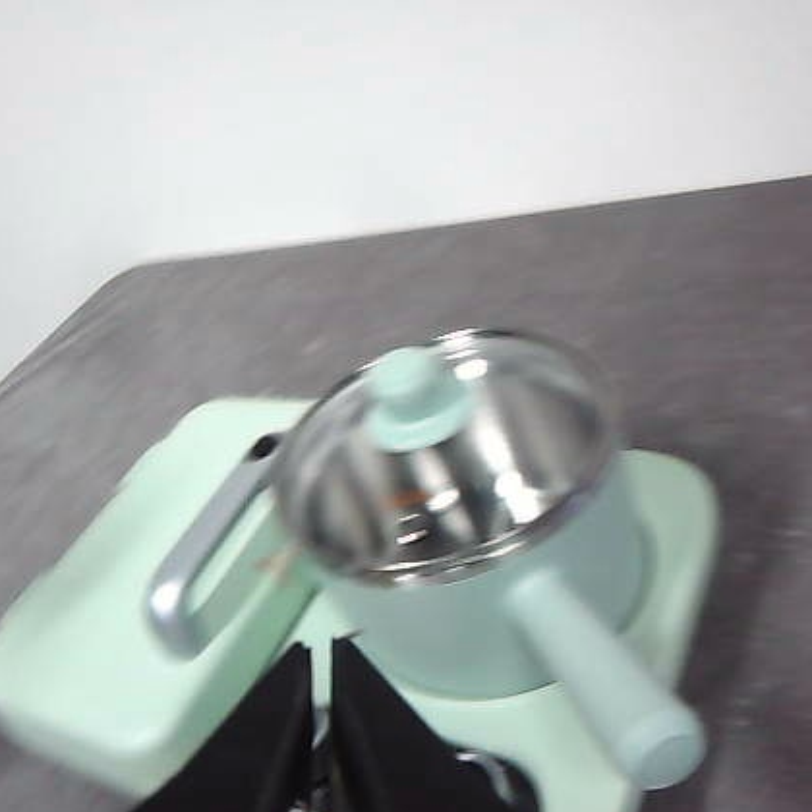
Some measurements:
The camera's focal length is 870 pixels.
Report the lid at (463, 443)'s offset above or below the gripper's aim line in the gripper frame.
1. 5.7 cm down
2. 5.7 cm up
1. 5.7 cm down

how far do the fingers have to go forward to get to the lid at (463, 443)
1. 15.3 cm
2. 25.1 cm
2. 25.1 cm

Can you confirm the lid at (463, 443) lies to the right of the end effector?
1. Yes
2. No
1. Yes

